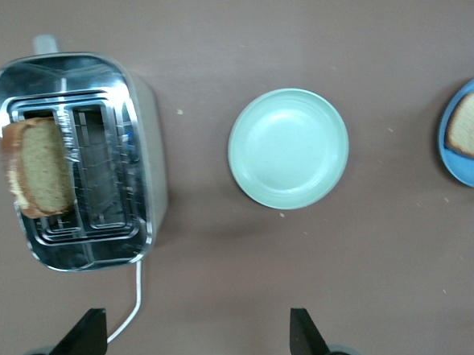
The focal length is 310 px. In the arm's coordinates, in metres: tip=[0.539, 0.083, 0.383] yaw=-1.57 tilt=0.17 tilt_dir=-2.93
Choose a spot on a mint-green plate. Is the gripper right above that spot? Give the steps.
Mint-green plate: at (289, 141)
Where the gripper would land: (205, 175)
Offset right in the picture ≈ 0.145 m
Offset up in the picture ≈ 0.057 m
Picture right, in the arm's axes = (cos(yaw), sin(yaw)) = (cos(-1.57), sin(-1.57)) = (0.001, -1.000)
Picture up, in the arm's axes = (-sin(yaw), cos(yaw)) = (1.000, 0.001)
Move = offset right × picture right + offset up × picture up = 0.145 × (0.001, -1.000) + 0.057 × (1.000, 0.001) = (0.057, -0.145) m
Goal = tip + move = (0.539, 0.083) + (0.057, -0.145) = (0.596, -0.062) m
Length of the move = √(0.057² + (-0.145)²) = 0.156 m
Lined up (within 0.02 m)? 0.156 ≥ 0.02, so no
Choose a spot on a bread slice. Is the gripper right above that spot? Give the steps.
Bread slice: at (33, 152)
Where the gripper would land: (205, 175)
Offset right in the picture ≈ -0.173 m
Offset up in the picture ≈ 0.069 m
Picture right, in the arm's axes = (cos(yaw), sin(yaw)) = (cos(-1.57), sin(-1.57)) = (0.001, -1.000)
Picture up, in the arm's axes = (-sin(yaw), cos(yaw)) = (1.000, 0.001)
Move = offset right × picture right + offset up × picture up = -0.173 × (0.001, -1.000) + 0.069 × (1.000, 0.001) = (0.069, 0.173) m
Goal = tip + move = (0.539, 0.083) + (0.069, 0.173) = (0.608, 0.256) m
Length of the move = √(0.069² + 0.173²) = 0.186 m
Lined up (within 0.02 m)? 0.186 ≥ 0.02, so no
